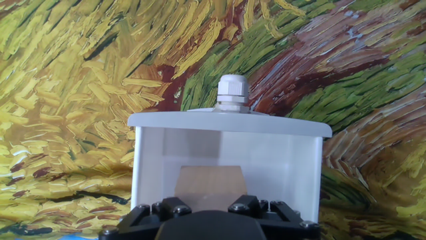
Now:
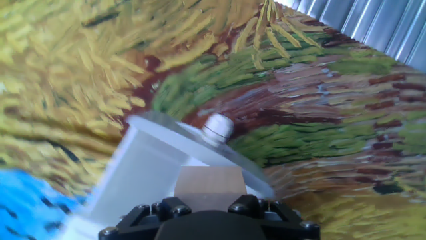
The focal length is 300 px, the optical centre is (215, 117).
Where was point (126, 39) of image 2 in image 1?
[132, 57]
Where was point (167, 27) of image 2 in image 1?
[168, 30]
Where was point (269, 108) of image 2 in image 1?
[305, 73]
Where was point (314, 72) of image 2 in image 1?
[338, 19]
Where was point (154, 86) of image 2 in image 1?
[176, 95]
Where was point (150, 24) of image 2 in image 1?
[150, 33]
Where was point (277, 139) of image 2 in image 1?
[327, 104]
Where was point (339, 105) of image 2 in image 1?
[379, 43]
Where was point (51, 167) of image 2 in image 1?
[100, 218]
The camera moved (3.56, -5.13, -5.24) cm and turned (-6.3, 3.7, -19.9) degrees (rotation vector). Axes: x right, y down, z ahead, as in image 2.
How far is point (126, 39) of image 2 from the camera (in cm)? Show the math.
Match in image 1: (132, 57)
Lens distortion: small
Without the rotation = (132, 57) rotated by (6.3, -3.7, 19.9) degrees = (141, -9)
Shift in y = -9 - 39 = -48 px
Pixels from centre = -9 - 117 = -126 px
Depth = (focal length * move down - pixels from centre * move ahead) / shift = (300 * (-5.13) - (-126) * (-5.24)) / (-48) = (-1539 - 660.24) / (-48) = -2199.24 / (-48) = 45.8 cm
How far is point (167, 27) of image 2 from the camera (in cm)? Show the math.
Match in image 1: (168, 30)
Lens distortion: small
Without the rotation = (168, 30) rotated by (6.3, -3.7, 19.9) degrees = (186, -22)
Shift in y = -22 - 27 = -49 px
Pixels from centre = -22 - 117 = -139 px
Depth = (focal length * move down - pixels from centre * move ahead) / shift = (300 * (-5.13) - (-139) * (-5.24)) / (-49) = (-1539 - 728.36) / (-49) = -2267.36 / (-49) = 46.3 cm
